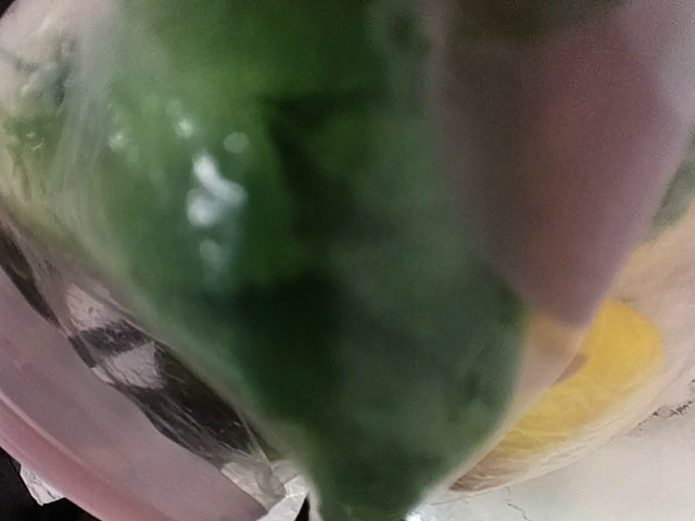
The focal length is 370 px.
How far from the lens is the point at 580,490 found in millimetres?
104

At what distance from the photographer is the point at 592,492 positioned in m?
0.103

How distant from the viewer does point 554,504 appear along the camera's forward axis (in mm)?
106

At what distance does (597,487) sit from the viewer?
0.335 feet

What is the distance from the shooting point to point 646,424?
0.331 feet

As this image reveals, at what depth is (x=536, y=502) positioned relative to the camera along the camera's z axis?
109 millimetres
